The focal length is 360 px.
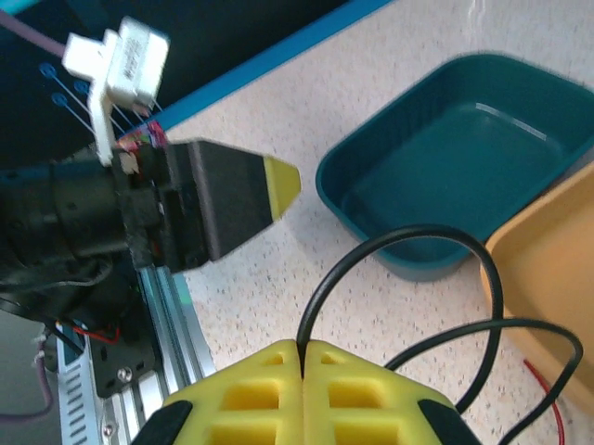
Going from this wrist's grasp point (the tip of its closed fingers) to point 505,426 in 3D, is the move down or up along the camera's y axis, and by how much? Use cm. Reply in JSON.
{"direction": "down", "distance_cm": 11.5}

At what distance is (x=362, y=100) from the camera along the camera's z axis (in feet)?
1.565

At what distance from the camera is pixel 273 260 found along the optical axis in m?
0.391

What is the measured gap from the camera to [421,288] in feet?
1.099

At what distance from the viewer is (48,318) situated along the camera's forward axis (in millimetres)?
307

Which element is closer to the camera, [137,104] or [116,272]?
[137,104]

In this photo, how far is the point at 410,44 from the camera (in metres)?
0.505

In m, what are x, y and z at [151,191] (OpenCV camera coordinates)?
(-0.072, -0.017, 0.179)

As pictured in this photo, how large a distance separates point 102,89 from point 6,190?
7.0 centimetres

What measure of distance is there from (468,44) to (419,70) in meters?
0.075

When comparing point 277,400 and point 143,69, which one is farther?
point 143,69

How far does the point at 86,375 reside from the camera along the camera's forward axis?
381 millimetres

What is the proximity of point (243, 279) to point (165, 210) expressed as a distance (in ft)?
0.747

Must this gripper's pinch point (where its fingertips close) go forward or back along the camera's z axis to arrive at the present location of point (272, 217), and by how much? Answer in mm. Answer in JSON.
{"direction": "forward", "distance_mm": 93}

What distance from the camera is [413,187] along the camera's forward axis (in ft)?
1.268

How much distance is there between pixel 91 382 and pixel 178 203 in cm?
31.0

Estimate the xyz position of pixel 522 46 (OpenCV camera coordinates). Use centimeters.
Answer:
(28.0, -22.4, 44.8)

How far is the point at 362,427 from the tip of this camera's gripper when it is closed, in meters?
0.036

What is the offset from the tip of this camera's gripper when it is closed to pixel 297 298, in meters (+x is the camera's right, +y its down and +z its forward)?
(-0.002, 0.038, 0.269)

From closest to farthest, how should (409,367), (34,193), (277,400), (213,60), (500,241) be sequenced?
(277,400)
(34,193)
(500,241)
(409,367)
(213,60)

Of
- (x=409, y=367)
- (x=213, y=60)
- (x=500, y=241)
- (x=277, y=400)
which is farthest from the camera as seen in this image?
(x=213, y=60)

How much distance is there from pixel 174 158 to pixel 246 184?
1.38 inches

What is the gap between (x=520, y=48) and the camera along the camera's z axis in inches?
17.65

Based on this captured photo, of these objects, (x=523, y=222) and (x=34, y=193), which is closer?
(x=34, y=193)

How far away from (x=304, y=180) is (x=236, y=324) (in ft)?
0.601

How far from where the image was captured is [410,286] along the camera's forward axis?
339 mm

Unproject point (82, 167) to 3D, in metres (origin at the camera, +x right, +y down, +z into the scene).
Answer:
(-0.119, -0.032, 0.198)
